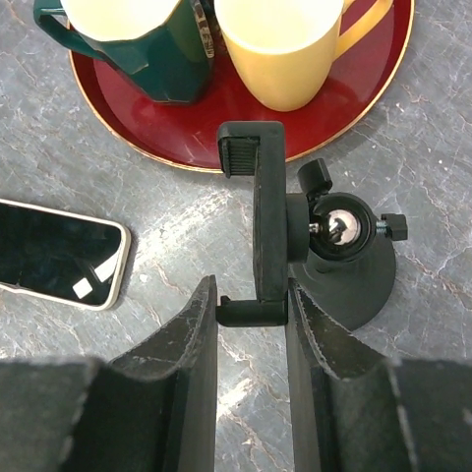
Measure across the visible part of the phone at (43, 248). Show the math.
True size ≈ 7.5 cm
Opposite edges: (33, 295), (53, 209)
Apparent size = √((53 − 33)² + (295 − 209)²) = 88 px
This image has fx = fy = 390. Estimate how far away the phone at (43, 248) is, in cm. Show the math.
Distance = focal length × true size / apparent size = 390 × 7.5 / 88 = 33.2 cm
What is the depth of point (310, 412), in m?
0.076
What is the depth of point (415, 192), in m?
0.315
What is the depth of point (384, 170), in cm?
32.0
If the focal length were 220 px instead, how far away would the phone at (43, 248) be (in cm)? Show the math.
Distance = focal length × true size / apparent size = 220 × 7.5 / 88 = 18.8 cm
